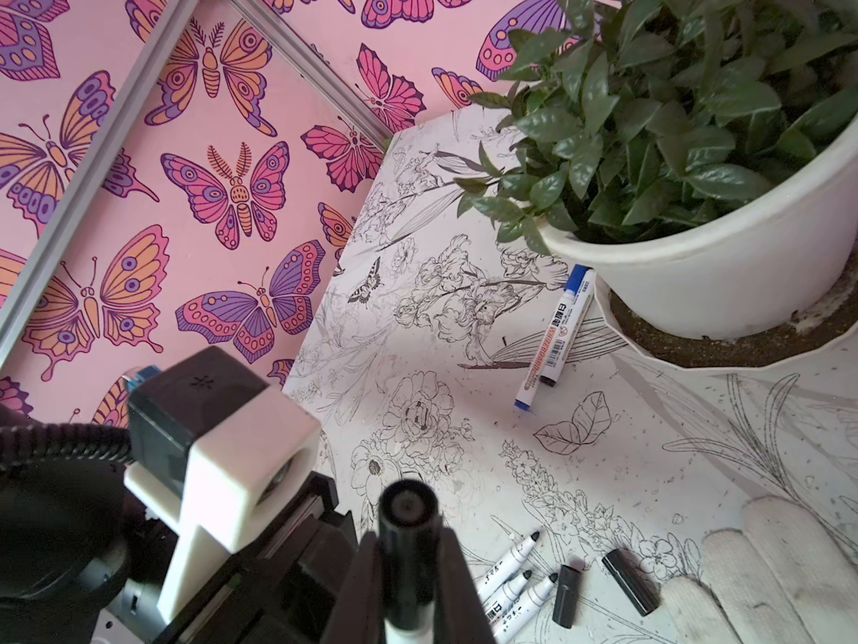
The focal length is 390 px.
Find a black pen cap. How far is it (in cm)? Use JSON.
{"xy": [409, 515], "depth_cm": 7.9}
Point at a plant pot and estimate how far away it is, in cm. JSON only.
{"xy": [720, 279], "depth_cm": 19.7}
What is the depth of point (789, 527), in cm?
20.9
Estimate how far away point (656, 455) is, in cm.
26.7
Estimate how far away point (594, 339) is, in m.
0.33
